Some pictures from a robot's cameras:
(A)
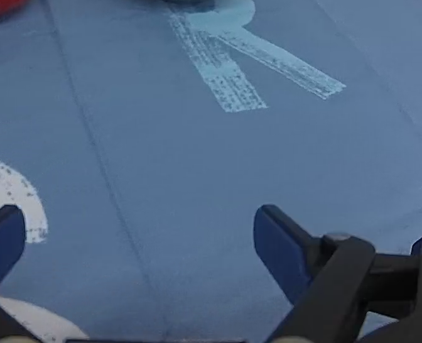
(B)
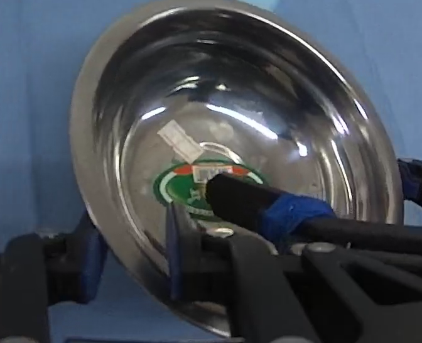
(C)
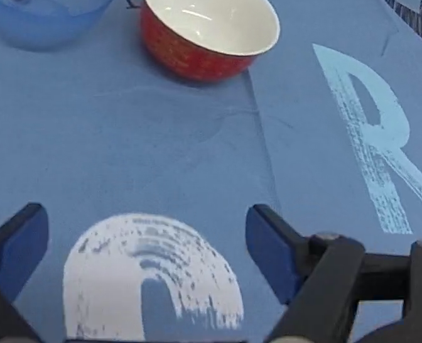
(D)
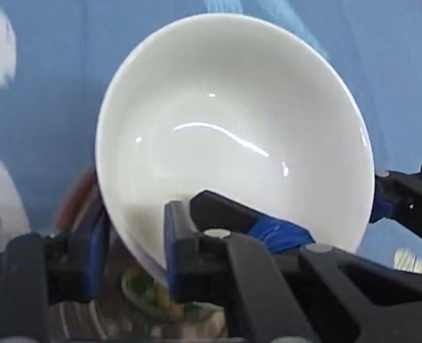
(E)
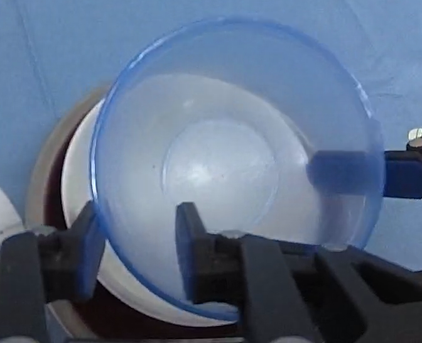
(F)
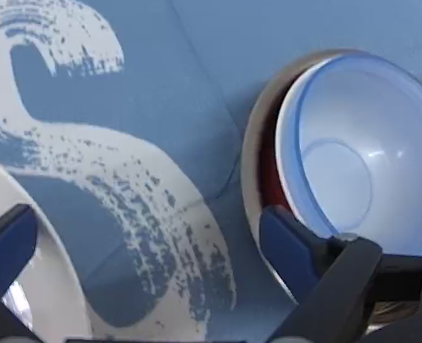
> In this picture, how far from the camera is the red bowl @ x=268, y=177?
19.5 cm
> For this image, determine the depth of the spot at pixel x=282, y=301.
23.3 cm
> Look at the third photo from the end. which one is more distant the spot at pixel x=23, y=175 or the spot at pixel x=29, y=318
the spot at pixel x=23, y=175
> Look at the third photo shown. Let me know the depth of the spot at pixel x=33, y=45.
31.1 cm
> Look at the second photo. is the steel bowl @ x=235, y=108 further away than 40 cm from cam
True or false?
false
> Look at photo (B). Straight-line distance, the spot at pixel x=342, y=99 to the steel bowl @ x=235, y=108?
5.0 cm
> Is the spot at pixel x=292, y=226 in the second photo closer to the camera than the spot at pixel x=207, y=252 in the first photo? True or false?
true
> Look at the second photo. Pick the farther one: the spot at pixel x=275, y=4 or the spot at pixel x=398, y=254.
the spot at pixel x=275, y=4
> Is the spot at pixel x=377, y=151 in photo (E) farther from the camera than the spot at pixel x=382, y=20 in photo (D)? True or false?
false
